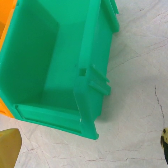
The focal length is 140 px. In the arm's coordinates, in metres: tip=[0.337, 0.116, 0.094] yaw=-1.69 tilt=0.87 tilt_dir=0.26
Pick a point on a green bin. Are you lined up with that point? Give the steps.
Green bin: pixel (93, 85)
Spot straight below the gripper: (119, 133)
Gap right in the image: about -0.003 m
Gap up in the image: about 0.039 m
Image right, in the arm's axes = (cos(yaw), sin(yaw)) = (cos(-1.69), sin(-1.69)) = (-0.119, -0.993)
Image up, in the arm's axes = (-sin(yaw), cos(yaw)) = (0.993, -0.119)
Move = gap right * image right + gap up * image up = -0.003 * (-0.119, -0.993) + 0.039 * (0.993, -0.119) = (0.039, -0.002) m
New position = tip + move = (0.337, 0.116) + (0.039, -0.002) = (0.376, 0.114) m
Length of the move = sqrt(0.039^2 + (-0.002)^2) = 0.039 m
Lined up (within 0.02 m)? 0.039 >= 0.02, so no
